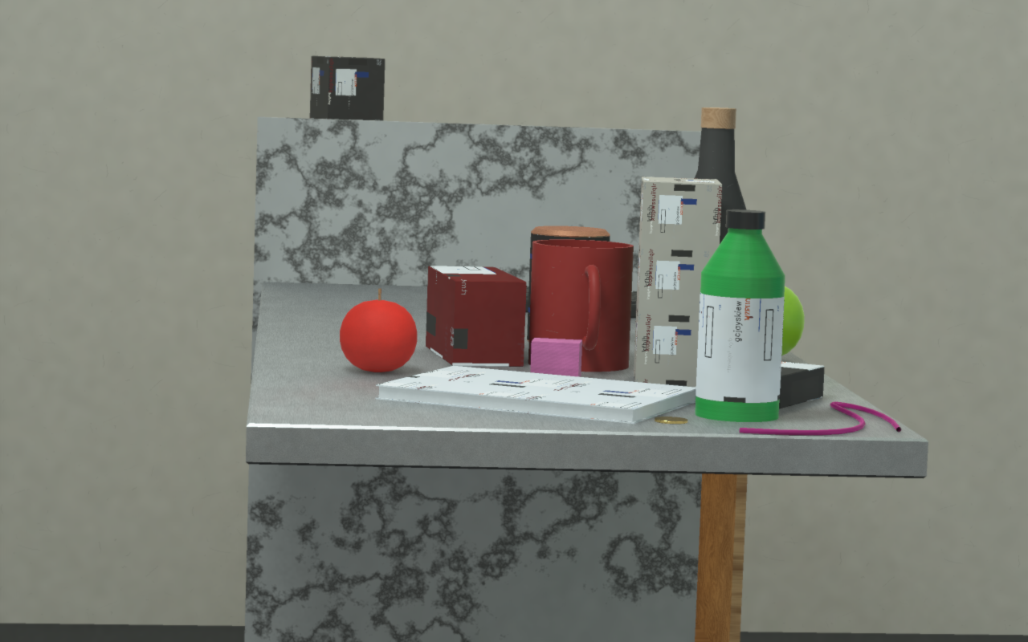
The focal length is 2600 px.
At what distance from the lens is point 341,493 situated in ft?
9.803

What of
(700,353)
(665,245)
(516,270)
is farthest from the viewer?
(516,270)

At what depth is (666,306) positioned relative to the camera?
2164 millimetres

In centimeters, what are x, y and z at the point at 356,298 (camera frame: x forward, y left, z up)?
(280.9, 16.9, 2.5)

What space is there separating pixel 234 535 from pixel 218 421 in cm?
21.4

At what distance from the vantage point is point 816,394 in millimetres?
2127

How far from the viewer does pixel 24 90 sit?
4666mm

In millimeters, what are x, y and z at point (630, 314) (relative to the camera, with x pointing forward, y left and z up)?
(2281, -102, 5)

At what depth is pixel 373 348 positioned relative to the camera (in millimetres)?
2168

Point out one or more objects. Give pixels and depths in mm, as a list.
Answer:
- block (556, 356): 2176 mm
- book (539, 394): 2014 mm

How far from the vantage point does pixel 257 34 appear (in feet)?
15.412

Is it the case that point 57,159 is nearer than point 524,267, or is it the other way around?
point 524,267

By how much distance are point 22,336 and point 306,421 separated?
290.3 cm

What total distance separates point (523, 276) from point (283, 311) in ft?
1.358

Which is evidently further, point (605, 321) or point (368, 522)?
point (368, 522)

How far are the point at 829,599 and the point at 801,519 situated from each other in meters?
0.165

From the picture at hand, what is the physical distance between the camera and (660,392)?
2.049 meters

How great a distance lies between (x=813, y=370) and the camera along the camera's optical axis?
2.117 m
